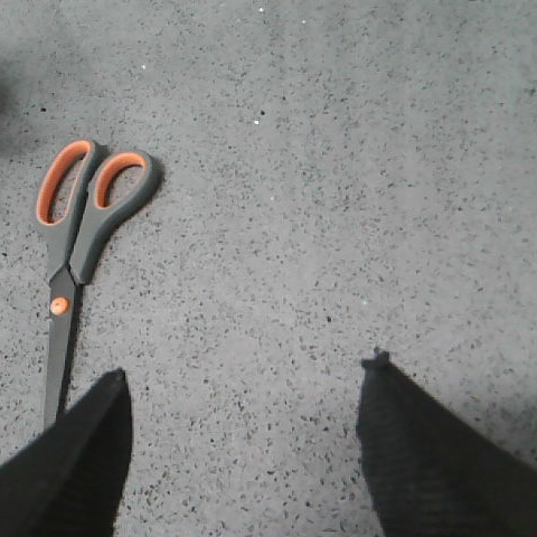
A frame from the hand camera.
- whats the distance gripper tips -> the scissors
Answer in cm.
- 24.1 centimeters.
